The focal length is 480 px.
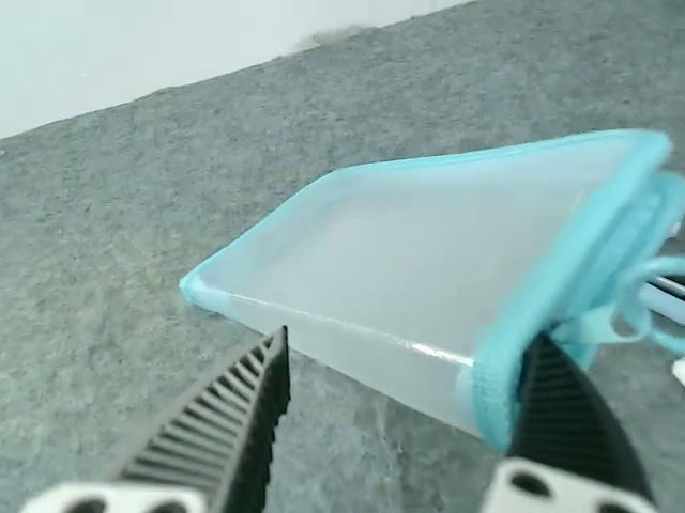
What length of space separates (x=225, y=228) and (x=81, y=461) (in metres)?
0.144

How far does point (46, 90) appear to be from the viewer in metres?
0.374

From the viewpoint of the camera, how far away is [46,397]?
25.9 cm

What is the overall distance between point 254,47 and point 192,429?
35.2 cm

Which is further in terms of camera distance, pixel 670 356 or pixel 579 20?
pixel 579 20

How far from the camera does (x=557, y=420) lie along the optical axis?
89 mm

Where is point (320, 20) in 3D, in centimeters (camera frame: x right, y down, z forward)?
(-1.6, -18.4, 37.3)

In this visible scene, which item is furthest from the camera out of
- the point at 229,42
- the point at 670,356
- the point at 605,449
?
the point at 229,42

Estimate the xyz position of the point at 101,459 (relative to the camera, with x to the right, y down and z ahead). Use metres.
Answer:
(-0.116, 0.097, 0.235)

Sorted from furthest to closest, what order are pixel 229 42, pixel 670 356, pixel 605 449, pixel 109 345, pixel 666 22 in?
pixel 229 42 → pixel 666 22 → pixel 109 345 → pixel 670 356 → pixel 605 449

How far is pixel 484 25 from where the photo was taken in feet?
1.136

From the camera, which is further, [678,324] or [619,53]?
[619,53]

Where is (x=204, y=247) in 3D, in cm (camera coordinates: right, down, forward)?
(-8.3, -0.7, 29.3)

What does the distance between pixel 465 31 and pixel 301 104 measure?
0.128 meters

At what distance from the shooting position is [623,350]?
0.214 metres

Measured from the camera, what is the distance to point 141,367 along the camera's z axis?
257mm

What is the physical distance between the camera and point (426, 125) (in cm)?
30.7

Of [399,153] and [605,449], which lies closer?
[605,449]

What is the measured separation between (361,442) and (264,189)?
167 mm

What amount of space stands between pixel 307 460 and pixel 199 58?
310mm

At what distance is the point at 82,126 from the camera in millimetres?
391

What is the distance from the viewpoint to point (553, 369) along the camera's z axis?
10.4 centimetres

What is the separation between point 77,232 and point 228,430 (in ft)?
0.934
